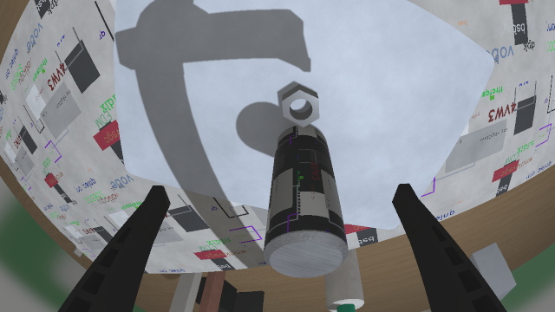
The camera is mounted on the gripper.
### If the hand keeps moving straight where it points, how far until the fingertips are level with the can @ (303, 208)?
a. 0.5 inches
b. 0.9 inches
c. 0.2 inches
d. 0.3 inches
b

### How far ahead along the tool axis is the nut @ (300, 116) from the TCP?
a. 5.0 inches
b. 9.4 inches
a

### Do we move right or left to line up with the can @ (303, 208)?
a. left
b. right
b

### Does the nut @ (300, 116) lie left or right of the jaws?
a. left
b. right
b

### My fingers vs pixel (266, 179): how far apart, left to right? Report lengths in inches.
0.6 inches to the left

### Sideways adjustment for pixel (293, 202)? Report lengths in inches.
0.3 inches to the right

